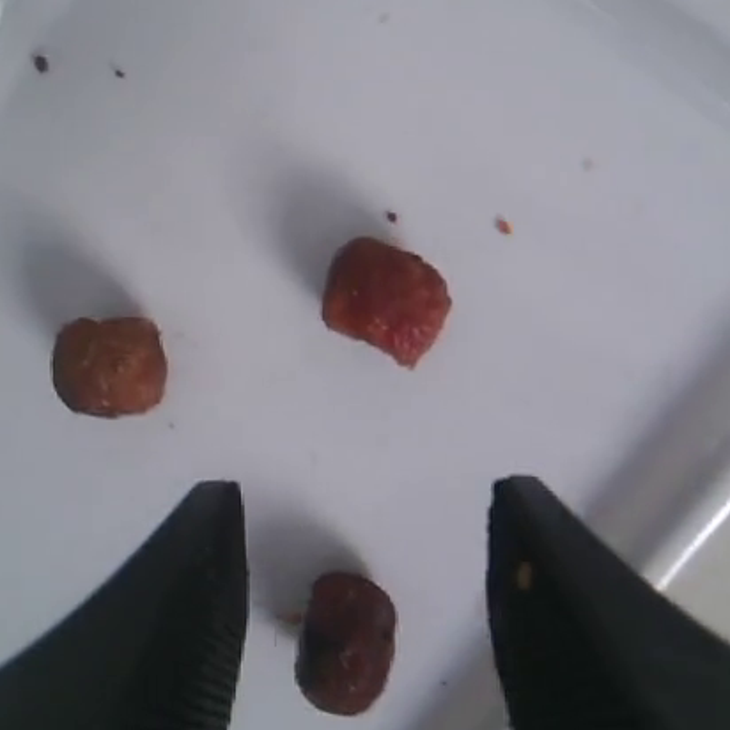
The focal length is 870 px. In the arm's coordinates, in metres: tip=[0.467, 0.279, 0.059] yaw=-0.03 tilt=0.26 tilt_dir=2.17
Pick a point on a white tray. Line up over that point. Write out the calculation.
White tray: pixel (445, 68)
Spot straight below the gripper: (411, 404)
Gap right in the image ≈ 0.004 m
Gap up in the image ≈ 0.073 m
Image right, in the arm's axes = (cos(yaw), sin(yaw)) = (cos(-0.03), sin(-0.03)) = (1.000, -0.030)
Image up, in the arm's axes = (-sin(yaw), cos(yaw)) = (0.030, 1.000)
Move = gap right × image right + gap up × image up = 0.004 × (1.000, -0.030) + 0.073 × (0.030, 1.000) = (0.006, 0.073) m
Goal = tip + move = (0.467, 0.279) + (0.006, 0.073) = (0.473, 0.352) m
Distance to move = √(0.006² + 0.073²) = 0.073 m
Lined up before the move (within 0.02 m)? 0.073 ≥ 0.02, so no
